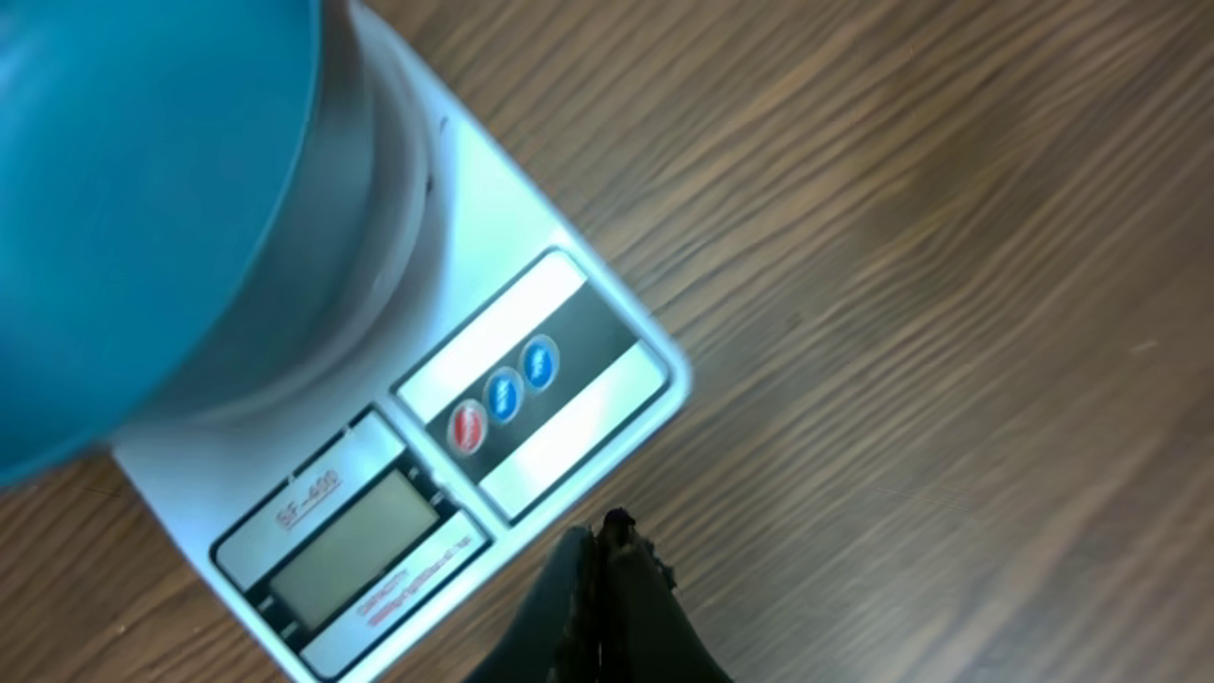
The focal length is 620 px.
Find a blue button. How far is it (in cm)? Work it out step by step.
Pixel: (541, 359)
Endpoints: (540, 336), (540, 389)
Size in the image = 389 - 336 = 53 px
Real size ≈ 1.6 cm
Distance from the camera = focal length * real size / size in the image = 620 * 1.6 / 53 = 18.7 cm
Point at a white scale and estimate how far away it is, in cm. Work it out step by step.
Pixel: (348, 505)
Endpoints: (165, 526), (538, 191)
Size in the image = sqrt((538 - 165)^2 + (526 - 191)^2) = 501 px
Real size ≈ 15.1 cm
Distance from the camera = focal length * real size / size in the image = 620 * 15.1 / 501 = 18.7 cm
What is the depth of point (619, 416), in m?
0.18
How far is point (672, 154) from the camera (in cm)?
20.8
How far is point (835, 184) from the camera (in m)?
0.20
